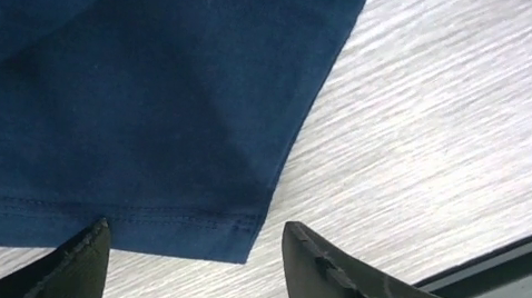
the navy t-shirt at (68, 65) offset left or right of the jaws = 33 millimetres to the left.
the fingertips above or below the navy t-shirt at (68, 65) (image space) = Below.
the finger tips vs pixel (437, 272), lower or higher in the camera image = Higher.
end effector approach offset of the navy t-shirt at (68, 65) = 11 millimetres.
